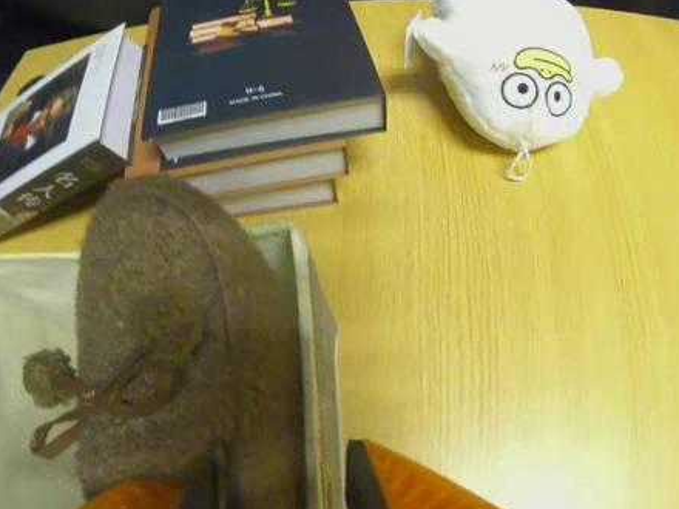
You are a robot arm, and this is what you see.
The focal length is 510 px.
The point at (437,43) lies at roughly 374 mm from the camera.
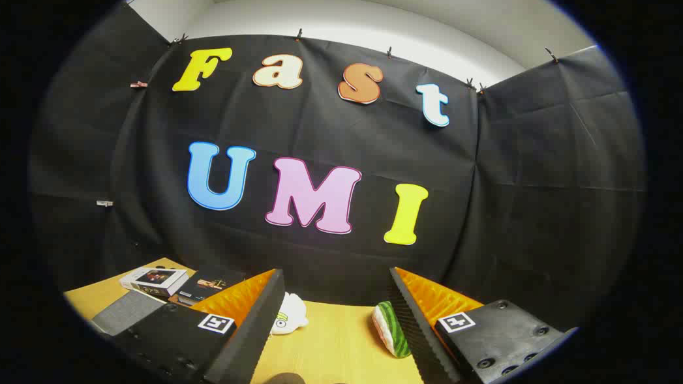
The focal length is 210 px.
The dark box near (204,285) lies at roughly 502 mm from the camera.
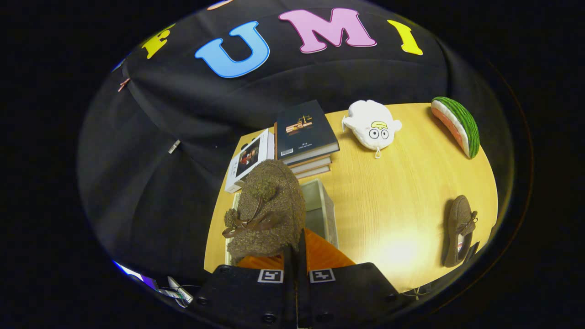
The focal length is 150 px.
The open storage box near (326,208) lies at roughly 238 mm from the camera.
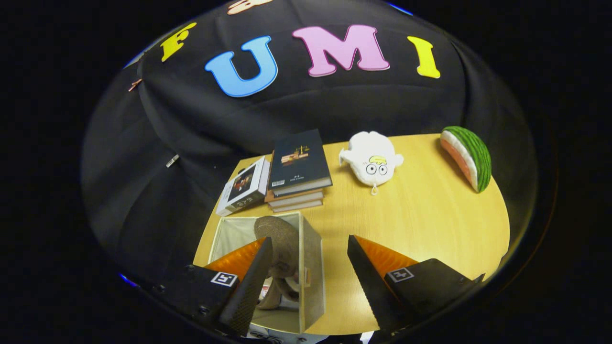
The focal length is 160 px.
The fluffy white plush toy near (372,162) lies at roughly 408 mm from the camera.
